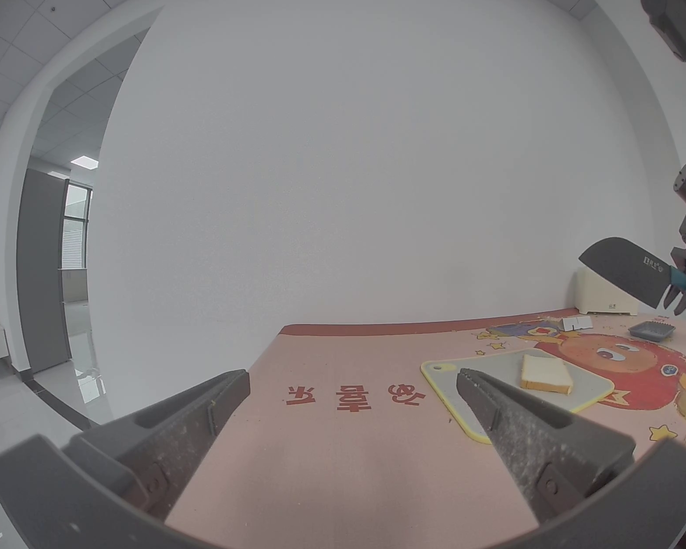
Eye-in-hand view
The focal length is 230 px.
Looking at the spot at pixel (360, 434) and the spot at pixel (254, 406), the camera sits closer to the spot at pixel (360, 434).
As the crow flies, the spot at pixel (173, 80) to the spot at pixel (383, 426) is 1.188 metres.
In camera coordinates, the spot at pixel (395, 462) has a depth of 0.170 metres.
From the lens, the spot at pixel (514, 119) is about 0.610 metres away.
By my estimate, the spot at pixel (173, 80) is 0.558 metres from the camera.
